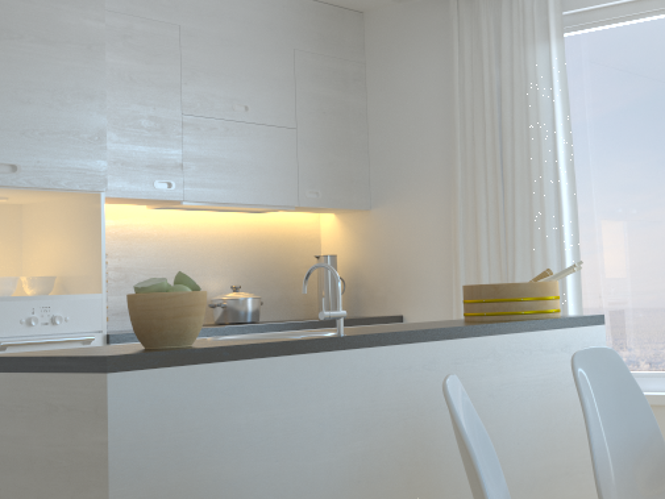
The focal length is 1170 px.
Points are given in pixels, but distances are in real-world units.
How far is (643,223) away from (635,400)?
2.67 m

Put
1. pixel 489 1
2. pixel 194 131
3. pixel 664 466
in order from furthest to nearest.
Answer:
pixel 489 1 → pixel 194 131 → pixel 664 466

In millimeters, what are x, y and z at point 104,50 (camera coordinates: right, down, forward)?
(-974, -855, 5039)

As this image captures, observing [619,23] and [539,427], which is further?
[619,23]

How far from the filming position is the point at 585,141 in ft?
19.2

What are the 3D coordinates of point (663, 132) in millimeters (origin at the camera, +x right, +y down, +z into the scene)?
(1612, -569, 5563)

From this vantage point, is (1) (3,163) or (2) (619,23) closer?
(1) (3,163)

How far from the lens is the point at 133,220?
5.87 meters

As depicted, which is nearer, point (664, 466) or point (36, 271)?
point (664, 466)

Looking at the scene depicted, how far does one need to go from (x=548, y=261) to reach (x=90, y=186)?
2261mm

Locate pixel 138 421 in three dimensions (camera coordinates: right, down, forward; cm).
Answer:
(-45, 40, 280)

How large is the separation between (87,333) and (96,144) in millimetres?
792

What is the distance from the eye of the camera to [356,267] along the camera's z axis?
22.1 ft

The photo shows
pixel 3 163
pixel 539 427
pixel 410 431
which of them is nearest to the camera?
pixel 410 431

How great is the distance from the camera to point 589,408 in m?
2.92

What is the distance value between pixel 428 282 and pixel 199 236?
1260mm

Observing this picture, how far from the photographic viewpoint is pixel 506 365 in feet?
13.1

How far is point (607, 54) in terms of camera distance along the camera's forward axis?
18.9ft

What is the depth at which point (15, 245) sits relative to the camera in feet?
17.6

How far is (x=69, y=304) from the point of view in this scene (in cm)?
487

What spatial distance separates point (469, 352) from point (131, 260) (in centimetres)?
249

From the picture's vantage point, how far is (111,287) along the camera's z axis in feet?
18.9

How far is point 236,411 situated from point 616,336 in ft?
10.4
